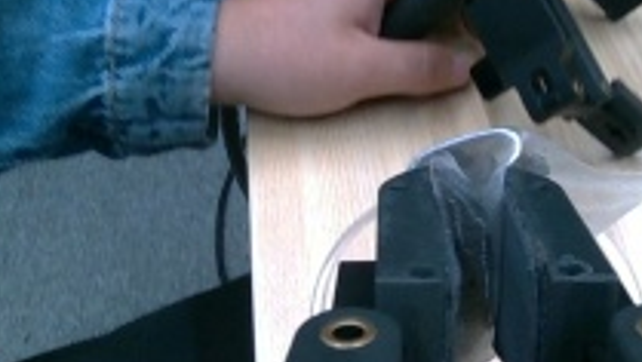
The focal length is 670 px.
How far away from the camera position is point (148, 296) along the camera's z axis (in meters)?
1.045

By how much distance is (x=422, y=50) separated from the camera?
0.939ft

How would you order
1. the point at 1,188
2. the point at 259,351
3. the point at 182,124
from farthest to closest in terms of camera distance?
the point at 1,188 → the point at 182,124 → the point at 259,351

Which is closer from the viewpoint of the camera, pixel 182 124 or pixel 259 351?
pixel 259 351

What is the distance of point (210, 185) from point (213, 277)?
18.5 cm

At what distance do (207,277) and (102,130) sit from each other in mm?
777

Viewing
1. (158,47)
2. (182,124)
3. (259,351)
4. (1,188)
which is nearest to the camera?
(259,351)

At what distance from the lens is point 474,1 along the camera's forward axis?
0.242 m

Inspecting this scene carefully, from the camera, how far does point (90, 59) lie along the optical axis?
10.84 inches

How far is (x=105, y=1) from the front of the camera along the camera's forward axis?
278 millimetres

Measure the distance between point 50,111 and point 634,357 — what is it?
0.863 ft

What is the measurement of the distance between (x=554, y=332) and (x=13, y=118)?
0.260m

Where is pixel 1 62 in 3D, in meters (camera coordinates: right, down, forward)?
(-0.122, -0.046, 0.274)

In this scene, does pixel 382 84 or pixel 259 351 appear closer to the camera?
pixel 259 351

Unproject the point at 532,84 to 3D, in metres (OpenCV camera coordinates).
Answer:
(0.076, -0.035, 0.232)

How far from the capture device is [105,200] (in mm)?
1179

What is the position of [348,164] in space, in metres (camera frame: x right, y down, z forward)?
(0.013, -0.007, 0.295)

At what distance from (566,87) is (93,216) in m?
1.046

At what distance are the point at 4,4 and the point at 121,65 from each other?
47mm

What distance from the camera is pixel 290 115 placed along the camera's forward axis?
30.3 centimetres

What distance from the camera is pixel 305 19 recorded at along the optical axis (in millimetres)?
281

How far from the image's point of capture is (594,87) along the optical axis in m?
0.234

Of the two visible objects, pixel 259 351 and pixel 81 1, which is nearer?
pixel 259 351
